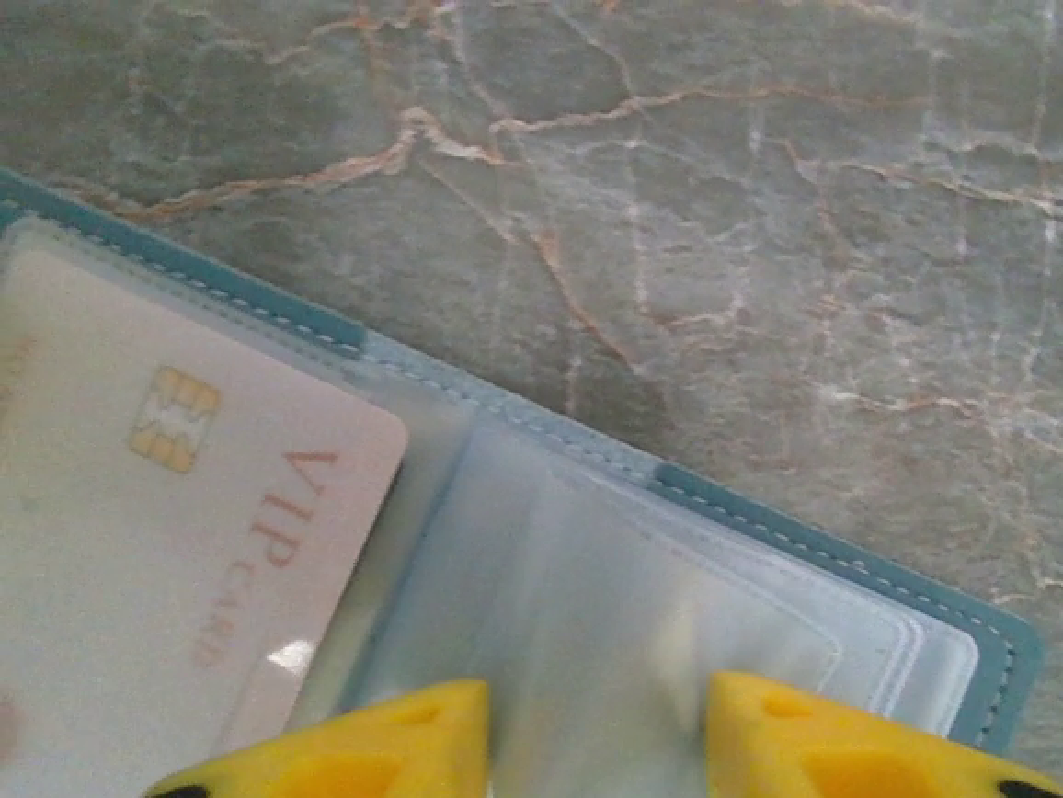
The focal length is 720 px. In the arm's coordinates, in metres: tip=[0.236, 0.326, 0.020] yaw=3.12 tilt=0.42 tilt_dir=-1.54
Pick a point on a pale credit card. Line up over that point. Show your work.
Pale credit card: pixel (194, 486)
Spot straight below the gripper: (598, 705)
Error right in the picture ≈ -0.049 m
Error up in the picture ≈ 0.030 m
Picture right, in the arm's axes = (cos(yaw), sin(yaw)) = (cos(3.12), sin(3.12)) = (-1.000, 0.022)
Picture up, in the arm's axes = (-sin(yaw), cos(yaw)) = (-0.022, -1.000)
Move = error right × picture right + error up × picture up = -0.049 × (-1.000, 0.022) + 0.030 × (-0.022, -1.000) = (0.048, -0.031) m
Target = tip + move = (0.236, 0.326) + (0.048, -0.031) = (0.284, 0.295) m
Length of the move = √(0.048² + (-0.031)²) = 0.057 m
Lined up already (within 0.02 m)? 0.057 ≥ 0.02, so no
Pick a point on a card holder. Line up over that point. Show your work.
Card holder: pixel (548, 561)
Spot straight below the gripper: (598, 705)
Error right in the picture ≈ -0.006 m
Error up in the picture ≈ 0.019 m
Picture right, in the arm's axes = (cos(yaw), sin(yaw)) = (cos(3.12), sin(3.12)) = (-1.000, 0.022)
Picture up, in the arm's axes = (-sin(yaw), cos(yaw)) = (-0.022, -1.000)
Move = error right × picture right + error up × picture up = -0.006 × (-1.000, 0.022) + 0.019 × (-0.022, -1.000) = (0.006, -0.019) m
Target = tip + move = (0.236, 0.326) + (0.006, -0.019) = (0.242, 0.307) m
Length of the move = √(0.006² + (-0.019)²) = 0.01992 m
Lined up already (within 0.02 m)? 0.01992 < 0.02, so yes
